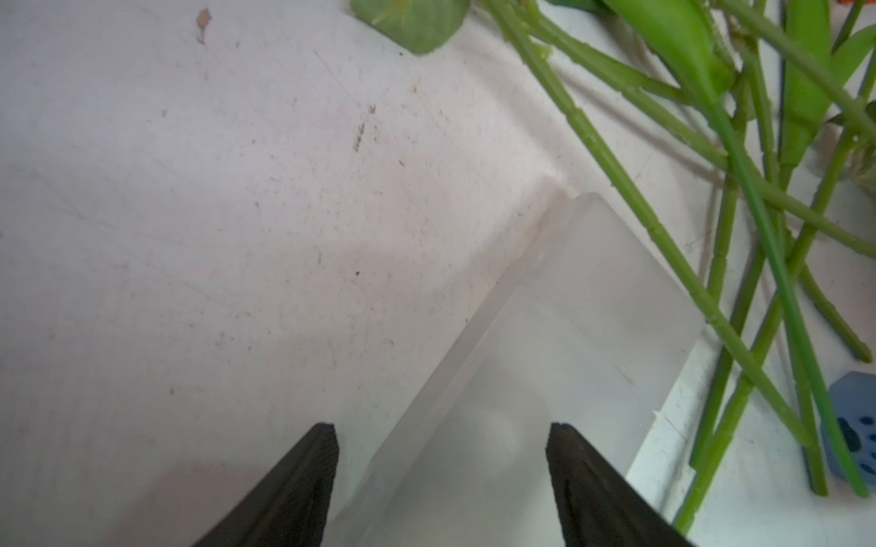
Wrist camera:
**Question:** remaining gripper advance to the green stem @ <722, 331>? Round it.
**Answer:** Close to 4 centimeters.

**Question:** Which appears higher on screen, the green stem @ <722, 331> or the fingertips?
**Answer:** The green stem @ <722, 331> is higher in the photo.

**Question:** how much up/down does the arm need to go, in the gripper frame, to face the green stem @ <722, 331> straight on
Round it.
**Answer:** Should be 1 centimeter up.

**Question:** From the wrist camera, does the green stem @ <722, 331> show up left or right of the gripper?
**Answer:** I'd say right.

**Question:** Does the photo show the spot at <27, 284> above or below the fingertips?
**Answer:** The spot at <27, 284> appears above the fingertips in the photo.

